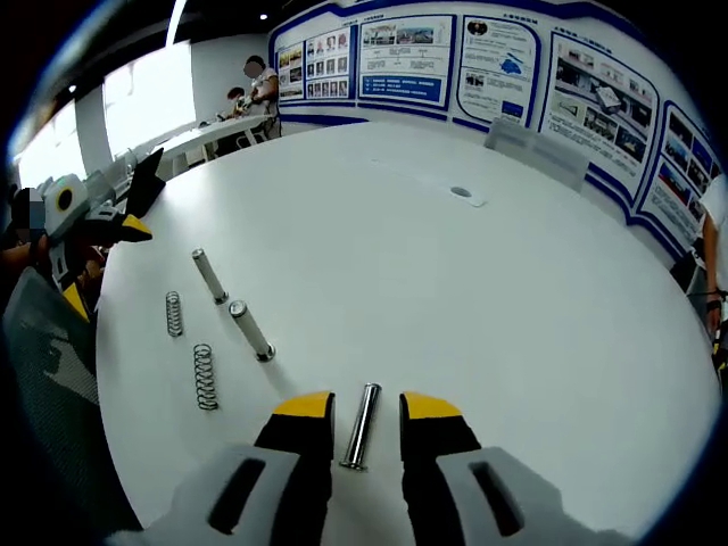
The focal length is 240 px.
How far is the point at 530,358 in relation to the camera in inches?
6.54

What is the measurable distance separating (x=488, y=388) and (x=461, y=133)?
7.351 ft

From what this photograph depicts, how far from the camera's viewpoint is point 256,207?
1.067 feet

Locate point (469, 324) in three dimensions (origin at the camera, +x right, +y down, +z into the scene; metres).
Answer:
(0.087, 0.037, 0.192)

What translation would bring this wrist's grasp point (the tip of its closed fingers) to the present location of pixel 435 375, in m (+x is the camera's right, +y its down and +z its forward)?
(0.044, 0.006, 0.034)

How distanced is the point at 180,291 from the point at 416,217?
0.306m

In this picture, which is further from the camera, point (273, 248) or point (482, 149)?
point (482, 149)

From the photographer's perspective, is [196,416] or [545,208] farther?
[545,208]

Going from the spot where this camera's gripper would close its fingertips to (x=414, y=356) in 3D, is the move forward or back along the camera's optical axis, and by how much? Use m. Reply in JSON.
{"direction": "forward", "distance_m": 0.046}

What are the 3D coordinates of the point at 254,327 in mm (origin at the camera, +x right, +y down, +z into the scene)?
(-72, 29, 138)

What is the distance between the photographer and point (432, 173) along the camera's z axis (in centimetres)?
44.4

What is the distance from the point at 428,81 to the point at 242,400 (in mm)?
2486

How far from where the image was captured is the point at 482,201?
14.52 inches

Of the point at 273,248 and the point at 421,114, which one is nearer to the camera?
the point at 273,248

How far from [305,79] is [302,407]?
12.908 feet

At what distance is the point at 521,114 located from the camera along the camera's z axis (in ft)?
4.072

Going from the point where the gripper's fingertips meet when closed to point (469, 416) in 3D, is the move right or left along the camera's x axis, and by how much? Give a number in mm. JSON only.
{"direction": "right", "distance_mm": 66}

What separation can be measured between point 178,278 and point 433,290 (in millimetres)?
285

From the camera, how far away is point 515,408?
0.137 meters

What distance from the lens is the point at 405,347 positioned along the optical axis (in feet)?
0.581

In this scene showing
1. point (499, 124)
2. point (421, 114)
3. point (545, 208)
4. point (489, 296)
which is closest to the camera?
point (489, 296)

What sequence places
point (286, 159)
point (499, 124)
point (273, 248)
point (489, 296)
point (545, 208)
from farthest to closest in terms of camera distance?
point (499, 124) → point (286, 159) → point (545, 208) → point (273, 248) → point (489, 296)

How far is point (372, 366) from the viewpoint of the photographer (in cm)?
16.5

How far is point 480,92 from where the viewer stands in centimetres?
135.6

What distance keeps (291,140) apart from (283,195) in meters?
0.453

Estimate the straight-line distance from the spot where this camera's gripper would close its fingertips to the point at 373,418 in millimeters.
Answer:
29

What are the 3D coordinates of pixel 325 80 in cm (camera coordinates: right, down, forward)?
(-55.2, -263.6, 229.0)
